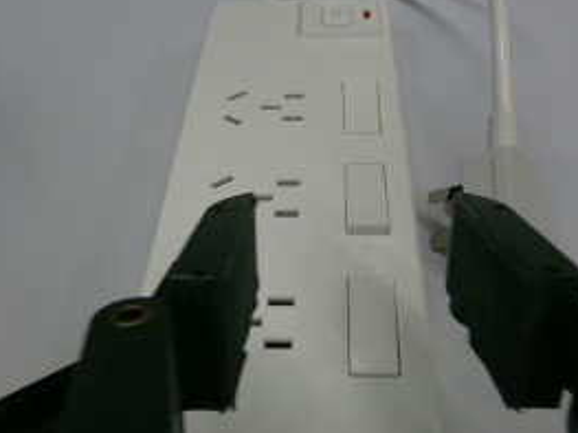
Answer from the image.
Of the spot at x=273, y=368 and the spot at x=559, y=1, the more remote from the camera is the spot at x=559, y=1.
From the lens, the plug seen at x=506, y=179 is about 14cm away.
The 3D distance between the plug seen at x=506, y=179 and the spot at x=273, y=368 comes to 9cm.
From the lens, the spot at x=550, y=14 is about 25cm away.
